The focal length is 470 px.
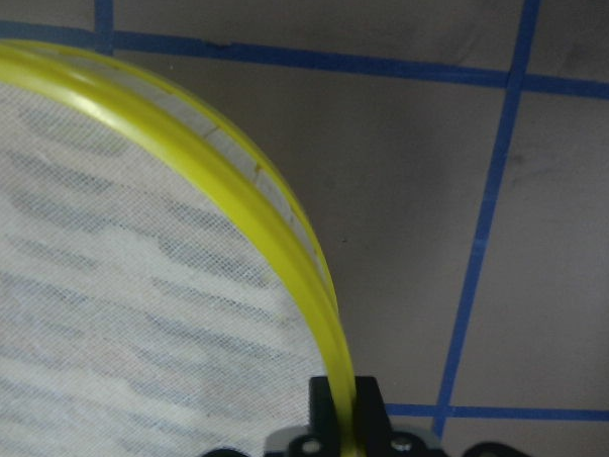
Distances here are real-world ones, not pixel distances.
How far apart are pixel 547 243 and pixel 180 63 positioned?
263mm

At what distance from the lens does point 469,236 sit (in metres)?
0.31

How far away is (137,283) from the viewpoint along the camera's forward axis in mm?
157

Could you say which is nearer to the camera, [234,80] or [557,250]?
[234,80]

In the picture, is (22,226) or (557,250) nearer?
(22,226)

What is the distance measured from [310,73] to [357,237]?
0.349 feet

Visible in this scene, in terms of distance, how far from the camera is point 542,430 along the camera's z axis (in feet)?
1.19

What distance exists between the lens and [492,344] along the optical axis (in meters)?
0.34

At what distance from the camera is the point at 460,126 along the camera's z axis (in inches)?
11.37

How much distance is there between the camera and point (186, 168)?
0.369 feet

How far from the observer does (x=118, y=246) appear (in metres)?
0.15

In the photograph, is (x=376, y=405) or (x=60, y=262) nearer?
(x=376, y=405)

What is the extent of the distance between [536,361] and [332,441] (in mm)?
283

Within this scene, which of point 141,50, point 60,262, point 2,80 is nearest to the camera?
point 2,80

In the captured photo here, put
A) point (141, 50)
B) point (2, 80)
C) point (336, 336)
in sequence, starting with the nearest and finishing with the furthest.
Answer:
point (2, 80), point (336, 336), point (141, 50)

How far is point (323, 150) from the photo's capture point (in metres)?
0.29

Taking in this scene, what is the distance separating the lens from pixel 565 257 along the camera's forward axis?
319 mm

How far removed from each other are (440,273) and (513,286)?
5.4 cm

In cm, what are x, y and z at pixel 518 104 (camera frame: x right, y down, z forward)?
(13.2, -7.7, 28.7)

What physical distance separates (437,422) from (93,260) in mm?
296

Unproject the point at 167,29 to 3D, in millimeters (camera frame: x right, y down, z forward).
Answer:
(-77, -112, 264)

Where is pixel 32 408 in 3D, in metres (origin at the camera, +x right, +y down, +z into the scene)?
(-0.104, 0.069, 0.179)
